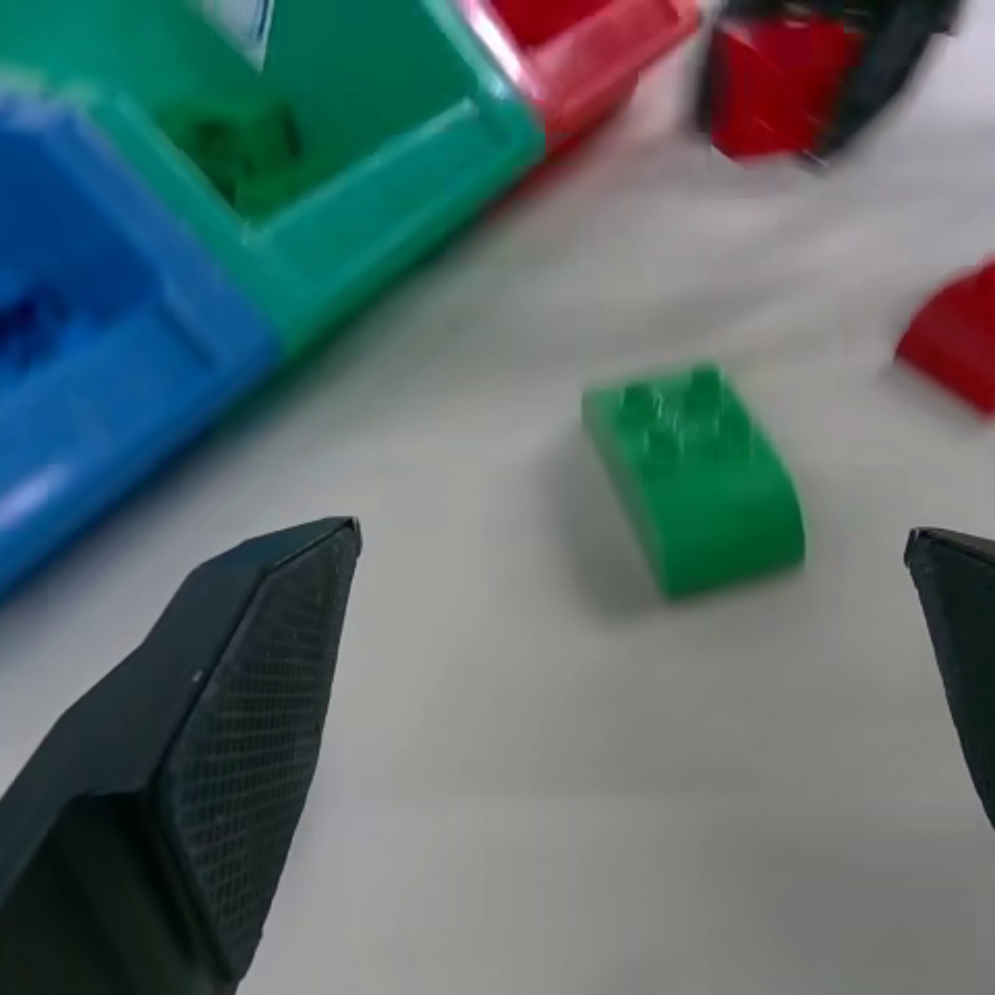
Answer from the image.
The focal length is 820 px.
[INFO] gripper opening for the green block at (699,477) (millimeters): 32
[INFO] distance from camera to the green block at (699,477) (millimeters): 163
